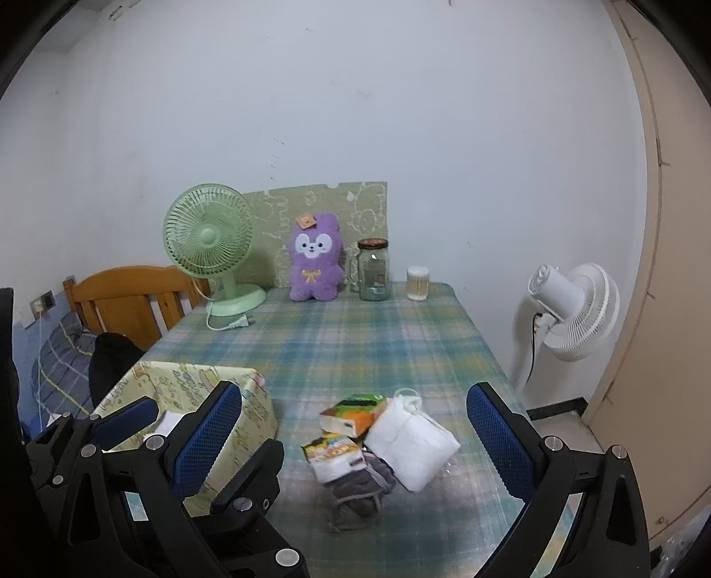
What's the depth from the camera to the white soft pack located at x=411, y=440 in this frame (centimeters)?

24.3 cm.

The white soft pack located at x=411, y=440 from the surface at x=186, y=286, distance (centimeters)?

79.7 cm.

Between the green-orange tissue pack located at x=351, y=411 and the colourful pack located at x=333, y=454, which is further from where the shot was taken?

The green-orange tissue pack.

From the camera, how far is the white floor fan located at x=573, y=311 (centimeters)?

54.7 cm.

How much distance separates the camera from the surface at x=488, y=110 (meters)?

0.531 m.

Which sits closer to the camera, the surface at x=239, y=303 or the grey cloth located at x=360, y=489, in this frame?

The grey cloth located at x=360, y=489.

